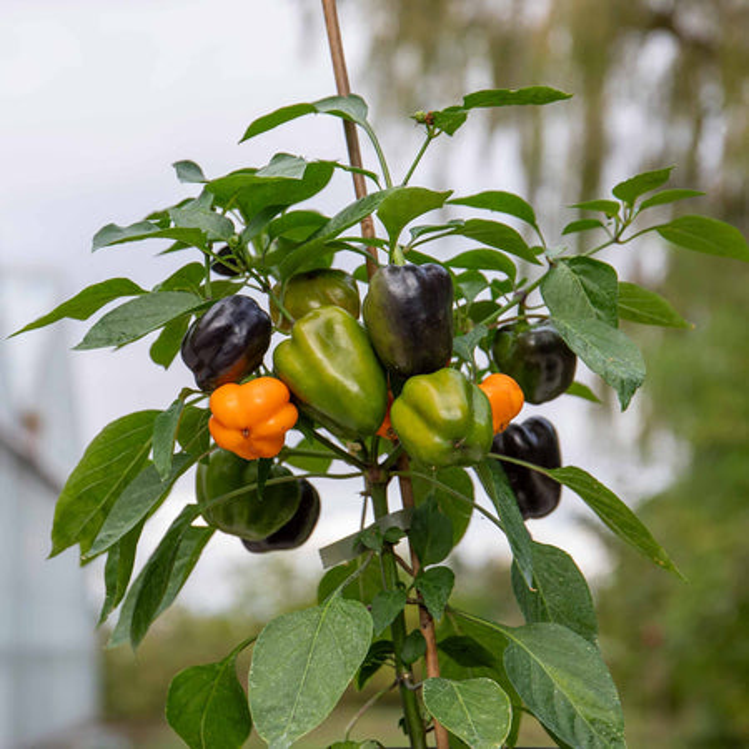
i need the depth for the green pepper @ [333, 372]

About 93.6 centimeters.

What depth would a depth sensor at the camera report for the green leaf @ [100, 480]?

About 105.1 centimeters.

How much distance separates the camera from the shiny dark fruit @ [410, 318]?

About 91.7 centimeters.

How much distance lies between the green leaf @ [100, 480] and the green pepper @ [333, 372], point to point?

About 21.7 centimeters.

